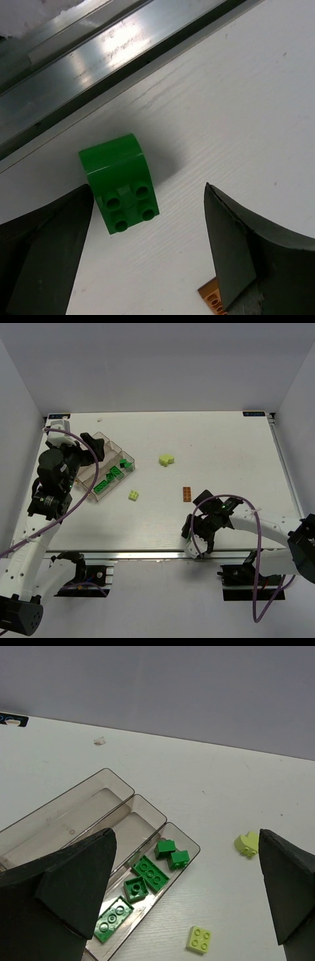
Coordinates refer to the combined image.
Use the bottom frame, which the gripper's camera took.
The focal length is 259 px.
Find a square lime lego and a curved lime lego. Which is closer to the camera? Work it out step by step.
Square lime lego: pixel (199, 939), depth ~ 40.7 cm
Curved lime lego: pixel (247, 843), depth ~ 52.4 cm
Compare the depths: 40.7 < 52.4
Answer: square lime lego
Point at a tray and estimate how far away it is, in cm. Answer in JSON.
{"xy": [69, 817], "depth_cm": 47.1}
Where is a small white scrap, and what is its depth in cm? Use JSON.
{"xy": [100, 741], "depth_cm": 59.1}
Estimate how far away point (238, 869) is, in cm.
52.0
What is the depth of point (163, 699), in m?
0.58
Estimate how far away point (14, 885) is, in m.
0.07
